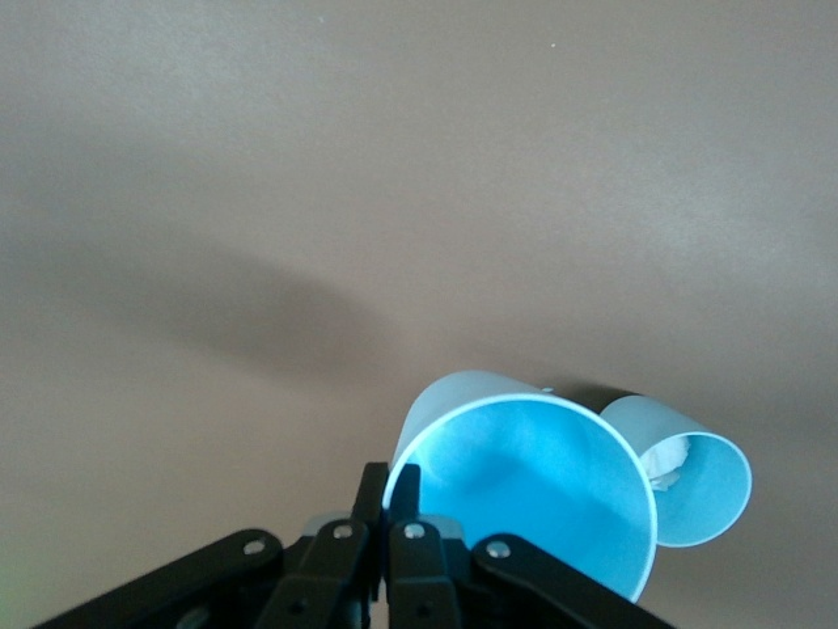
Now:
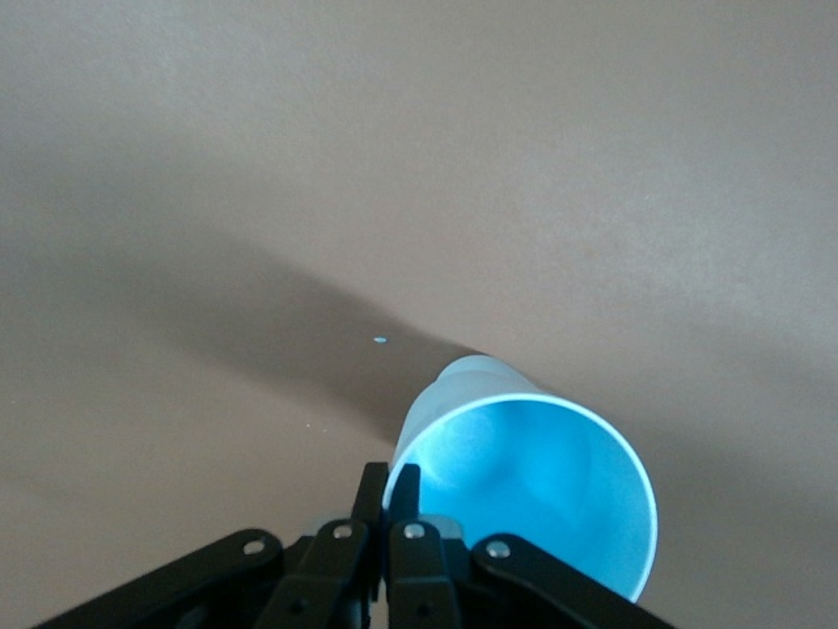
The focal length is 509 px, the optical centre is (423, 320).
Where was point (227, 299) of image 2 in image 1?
[416, 369]
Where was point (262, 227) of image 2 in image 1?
[446, 307]
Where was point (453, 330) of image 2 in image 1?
[609, 379]
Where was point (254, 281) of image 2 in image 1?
[439, 352]
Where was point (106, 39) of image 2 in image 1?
[313, 165]
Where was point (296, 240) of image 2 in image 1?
[475, 316]
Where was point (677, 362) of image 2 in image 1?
[803, 389]
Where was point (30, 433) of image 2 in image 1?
[251, 492]
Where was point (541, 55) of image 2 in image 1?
[681, 145]
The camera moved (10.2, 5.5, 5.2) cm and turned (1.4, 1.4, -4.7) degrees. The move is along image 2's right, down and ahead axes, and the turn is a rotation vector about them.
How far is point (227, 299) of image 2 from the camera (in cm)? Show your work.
In image 1: (416, 369)
Lens distortion: small
With the camera's turn undone = (416, 369) rotated by (-1.4, -1.4, 4.7) degrees = (399, 380)
Disparity in x = 399 − 227 = 172 px
Pixels from centre = 399 − 423 = -24 px
Depth = (focal length × move right − pixels from centre × move ahead) ÷ disparity = (509 × 10.2 − (-24) × 5.2) ÷ 172 = (5191.8 − (-124.8)) ÷ 172 = 5316.6 ÷ 172 = 30.9 cm
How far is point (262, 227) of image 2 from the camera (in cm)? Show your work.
In image 1: (446, 307)
Lens distortion: small
With the camera's turn undone = (446, 307) rotated by (-1.4, -1.4, 4.7) degrees = (434, 321)
Disparity in x = 434 − 262 = 172 px
Pixels from centre = 434 − 423 = 11 px
Depth = (focal length × move right − pixels from centre × move ahead) ÷ disparity = (509 × 10.2 − 11 × 5.2) ÷ 172 = (5191.8 − 57.2) ÷ 172 = 5134.6 ÷ 172 = 29.9 cm
